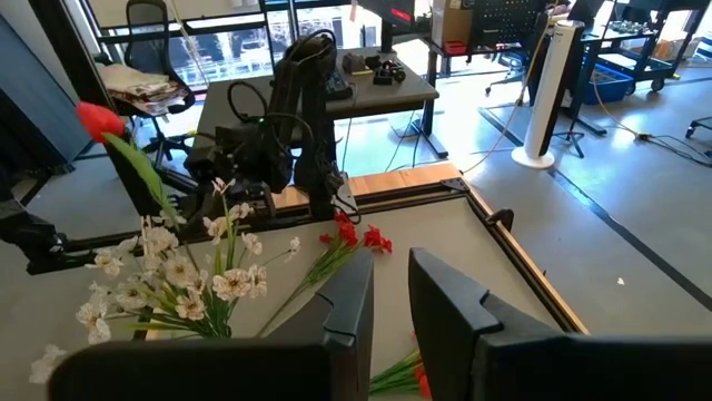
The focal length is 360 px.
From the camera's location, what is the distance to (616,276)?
1854 mm

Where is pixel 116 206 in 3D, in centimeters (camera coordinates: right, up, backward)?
(-167.3, -4.2, -243.4)

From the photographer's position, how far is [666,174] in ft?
8.398

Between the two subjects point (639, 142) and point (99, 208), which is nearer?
point (99, 208)

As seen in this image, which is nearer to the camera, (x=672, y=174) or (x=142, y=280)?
(x=142, y=280)

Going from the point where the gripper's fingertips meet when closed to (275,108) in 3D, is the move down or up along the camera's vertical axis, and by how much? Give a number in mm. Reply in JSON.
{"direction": "up", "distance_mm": 180}

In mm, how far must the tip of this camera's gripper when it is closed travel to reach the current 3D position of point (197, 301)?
340

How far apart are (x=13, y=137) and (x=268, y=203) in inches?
126.05

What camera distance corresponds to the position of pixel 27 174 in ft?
9.125

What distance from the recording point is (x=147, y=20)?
8.369 feet

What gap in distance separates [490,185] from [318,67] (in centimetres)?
210.2

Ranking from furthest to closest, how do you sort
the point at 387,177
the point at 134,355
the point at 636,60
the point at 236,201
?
the point at 636,60 > the point at 387,177 > the point at 236,201 > the point at 134,355

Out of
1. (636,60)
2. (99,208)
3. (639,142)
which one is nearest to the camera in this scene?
(99,208)

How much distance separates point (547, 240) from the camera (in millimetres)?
2084

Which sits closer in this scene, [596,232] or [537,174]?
[596,232]

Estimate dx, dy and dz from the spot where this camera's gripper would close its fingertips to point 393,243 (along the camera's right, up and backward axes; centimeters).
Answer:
(5.8, -7.8, -70.5)

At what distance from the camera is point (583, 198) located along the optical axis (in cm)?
237.5

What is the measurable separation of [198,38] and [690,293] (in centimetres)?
373.6

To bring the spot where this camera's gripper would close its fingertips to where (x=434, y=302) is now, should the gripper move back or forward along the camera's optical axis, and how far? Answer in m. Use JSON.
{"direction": "back", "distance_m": 0.030}

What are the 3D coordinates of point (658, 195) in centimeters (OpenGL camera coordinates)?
(195.3, 3.3, -237.0)

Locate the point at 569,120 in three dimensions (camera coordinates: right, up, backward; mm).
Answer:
(1839, 709, -3204)

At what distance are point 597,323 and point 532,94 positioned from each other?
1875mm

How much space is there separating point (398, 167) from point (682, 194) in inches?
74.50

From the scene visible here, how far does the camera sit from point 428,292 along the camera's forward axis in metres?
0.083

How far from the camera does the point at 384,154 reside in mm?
2911

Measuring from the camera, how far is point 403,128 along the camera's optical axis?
324.7cm

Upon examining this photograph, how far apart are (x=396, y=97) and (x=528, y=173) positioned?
72.85 inches
